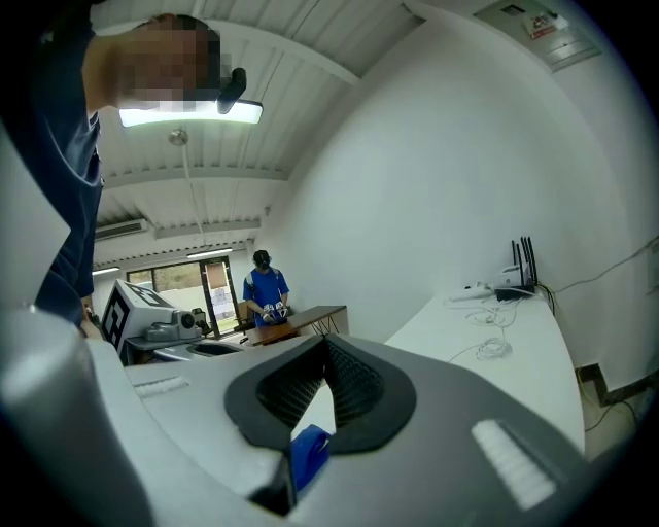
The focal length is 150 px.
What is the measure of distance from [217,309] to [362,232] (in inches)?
182.72

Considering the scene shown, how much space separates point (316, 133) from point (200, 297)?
493.4cm

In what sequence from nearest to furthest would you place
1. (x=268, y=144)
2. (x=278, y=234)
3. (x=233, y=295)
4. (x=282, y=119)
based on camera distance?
(x=282, y=119) < (x=268, y=144) < (x=278, y=234) < (x=233, y=295)

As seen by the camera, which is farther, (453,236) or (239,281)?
(239,281)

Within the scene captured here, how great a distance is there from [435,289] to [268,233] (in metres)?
3.14

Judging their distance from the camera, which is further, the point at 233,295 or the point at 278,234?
the point at 233,295

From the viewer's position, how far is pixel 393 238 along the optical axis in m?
1.10

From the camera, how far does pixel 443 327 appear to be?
1.661 feet

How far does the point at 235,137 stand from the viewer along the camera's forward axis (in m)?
1.37

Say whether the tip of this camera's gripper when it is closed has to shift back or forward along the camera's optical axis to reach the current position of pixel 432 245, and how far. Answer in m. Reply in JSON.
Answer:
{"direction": "forward", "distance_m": 0.776}

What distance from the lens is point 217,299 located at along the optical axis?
391.7 cm

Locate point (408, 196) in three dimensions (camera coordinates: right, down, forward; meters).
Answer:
(0.544, -0.433, 0.946)

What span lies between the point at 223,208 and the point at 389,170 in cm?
301.8

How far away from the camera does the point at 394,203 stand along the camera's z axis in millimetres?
1035

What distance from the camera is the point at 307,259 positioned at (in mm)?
2106

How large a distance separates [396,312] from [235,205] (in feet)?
10.52

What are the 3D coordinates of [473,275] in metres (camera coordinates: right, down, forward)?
(0.843, 0.089, 0.711)

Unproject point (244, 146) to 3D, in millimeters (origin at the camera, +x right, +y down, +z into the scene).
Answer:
(-1034, -1411, 1553)

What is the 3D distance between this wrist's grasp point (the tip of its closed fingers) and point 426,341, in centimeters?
56.9

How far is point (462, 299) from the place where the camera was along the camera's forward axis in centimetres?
65.1

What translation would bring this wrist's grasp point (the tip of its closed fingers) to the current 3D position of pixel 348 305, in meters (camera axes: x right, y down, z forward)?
(0.225, 0.423, 1.491)

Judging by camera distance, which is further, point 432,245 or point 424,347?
point 432,245

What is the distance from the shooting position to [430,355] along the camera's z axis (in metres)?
0.39

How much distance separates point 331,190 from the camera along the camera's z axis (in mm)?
1523

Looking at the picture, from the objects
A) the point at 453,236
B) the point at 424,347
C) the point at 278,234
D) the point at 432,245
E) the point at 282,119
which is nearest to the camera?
the point at 424,347

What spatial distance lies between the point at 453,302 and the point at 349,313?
108.4 cm

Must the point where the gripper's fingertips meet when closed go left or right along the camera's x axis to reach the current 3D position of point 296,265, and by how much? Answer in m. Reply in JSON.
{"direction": "left", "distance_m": 0.487}
